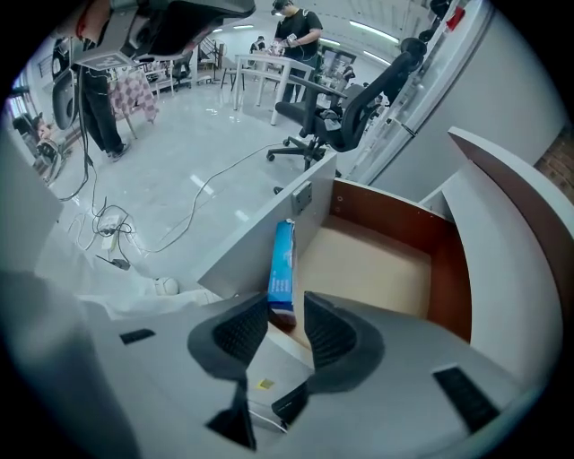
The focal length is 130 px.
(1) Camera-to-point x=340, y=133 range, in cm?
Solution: I'd say 64.3 centimeters.
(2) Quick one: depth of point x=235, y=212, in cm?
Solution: Approximately 74.1 centimeters.
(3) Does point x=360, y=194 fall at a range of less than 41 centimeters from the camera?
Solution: Yep.
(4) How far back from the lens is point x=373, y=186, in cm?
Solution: 55.0 centimeters from the camera.
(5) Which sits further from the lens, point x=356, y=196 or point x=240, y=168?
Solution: The more distant is point x=240, y=168.
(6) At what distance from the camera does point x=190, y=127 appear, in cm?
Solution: Roughly 108.8 centimeters.
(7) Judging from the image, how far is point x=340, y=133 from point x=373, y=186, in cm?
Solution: About 37.1 centimeters apart.
